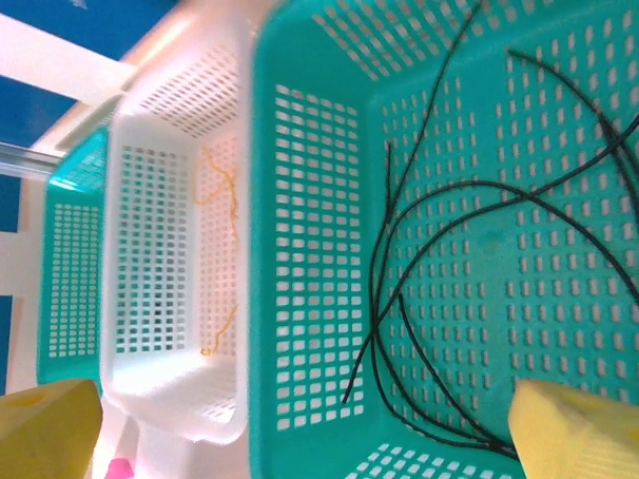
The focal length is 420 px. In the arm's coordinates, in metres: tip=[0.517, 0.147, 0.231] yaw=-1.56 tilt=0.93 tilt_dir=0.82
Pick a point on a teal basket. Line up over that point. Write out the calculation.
Teal basket: pixel (514, 300)
Spot straight below the gripper: (552, 341)
Offset right in the image ~ -0.021 m
Offset up in the image ~ 0.025 m
Image right, in the arm's axes = (cos(yaw), sin(yaw)) = (cos(-1.56), sin(-1.56)) = (0.011, -1.000)
Image up, in the arm's axes = (-sin(yaw), cos(yaw)) = (1.000, 0.011)
Move = offset right * image right + offset up * image up = -0.021 * (0.011, -1.000) + 0.025 * (1.000, 0.011) = (0.025, 0.021) m
Goal = tip + move = (0.517, 0.147) + (0.025, 0.021) = (0.542, 0.168) m
Distance to move = sqrt(0.025**2 + 0.021**2) = 0.033 m
Already lined up (within 0.02 m)? 0.033 >= 0.02, so no
